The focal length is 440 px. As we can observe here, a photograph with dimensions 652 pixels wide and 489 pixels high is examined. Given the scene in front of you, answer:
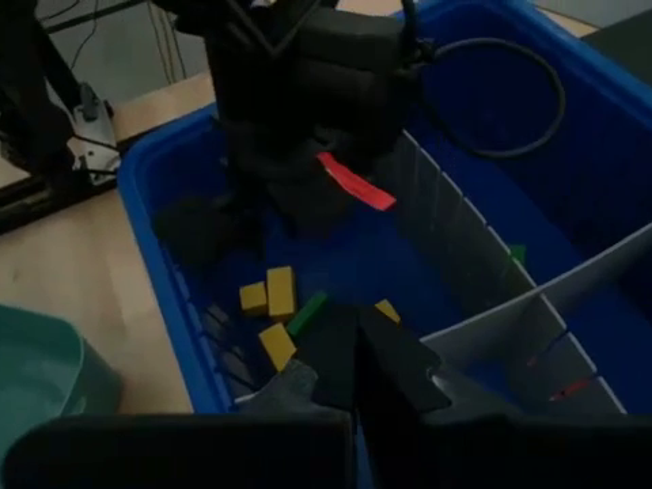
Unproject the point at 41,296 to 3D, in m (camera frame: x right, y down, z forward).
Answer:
(-0.386, 0.071, 0.581)

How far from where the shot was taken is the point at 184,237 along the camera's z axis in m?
0.319

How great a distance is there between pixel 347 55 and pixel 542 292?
8.81 inches

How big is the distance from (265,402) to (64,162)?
667 millimetres

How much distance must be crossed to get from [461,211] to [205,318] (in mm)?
244

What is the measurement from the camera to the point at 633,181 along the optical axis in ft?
1.359

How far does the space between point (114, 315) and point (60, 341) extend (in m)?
0.079

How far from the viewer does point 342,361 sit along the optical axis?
0.074 meters

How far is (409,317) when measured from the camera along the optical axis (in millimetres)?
516

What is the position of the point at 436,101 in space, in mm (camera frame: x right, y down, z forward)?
(136, -177, 549)

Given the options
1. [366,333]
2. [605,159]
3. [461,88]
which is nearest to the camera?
[366,333]

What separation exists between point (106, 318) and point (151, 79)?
1772 mm

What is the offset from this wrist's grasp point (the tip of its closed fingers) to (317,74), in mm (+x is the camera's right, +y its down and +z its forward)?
(-12, -117, 145)

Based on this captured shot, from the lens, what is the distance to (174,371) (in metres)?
0.519

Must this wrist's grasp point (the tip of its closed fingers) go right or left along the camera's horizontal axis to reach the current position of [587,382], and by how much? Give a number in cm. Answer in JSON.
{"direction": "right", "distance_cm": 18.2}

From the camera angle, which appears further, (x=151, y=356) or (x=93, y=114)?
(x=93, y=114)

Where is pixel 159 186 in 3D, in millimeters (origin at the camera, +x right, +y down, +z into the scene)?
(-166, -58, 434)

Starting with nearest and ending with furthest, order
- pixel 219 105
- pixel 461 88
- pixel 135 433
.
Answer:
pixel 135 433 < pixel 219 105 < pixel 461 88

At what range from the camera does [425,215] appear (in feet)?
1.587

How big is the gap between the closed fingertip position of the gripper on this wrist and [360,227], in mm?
476

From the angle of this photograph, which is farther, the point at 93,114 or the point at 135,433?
the point at 93,114

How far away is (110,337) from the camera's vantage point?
545mm

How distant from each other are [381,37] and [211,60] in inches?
4.25

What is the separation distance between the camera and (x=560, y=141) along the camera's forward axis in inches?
18.72

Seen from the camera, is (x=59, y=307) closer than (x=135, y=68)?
Yes

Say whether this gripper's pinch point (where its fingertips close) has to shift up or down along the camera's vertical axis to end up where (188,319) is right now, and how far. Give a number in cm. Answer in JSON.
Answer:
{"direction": "down", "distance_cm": 3.7}

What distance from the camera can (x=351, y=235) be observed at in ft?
1.892
